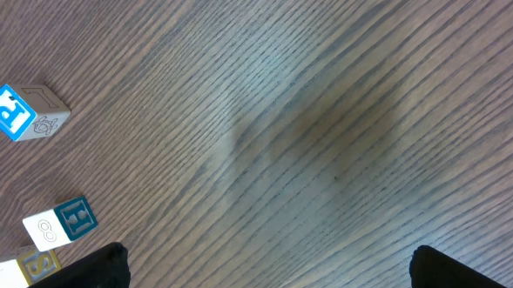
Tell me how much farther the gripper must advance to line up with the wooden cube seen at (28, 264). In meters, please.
0.105
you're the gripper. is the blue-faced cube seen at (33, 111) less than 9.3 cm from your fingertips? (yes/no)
no
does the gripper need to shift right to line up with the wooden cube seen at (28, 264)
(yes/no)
no
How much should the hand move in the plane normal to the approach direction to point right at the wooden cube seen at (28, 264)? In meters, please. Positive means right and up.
[-0.212, -0.113]
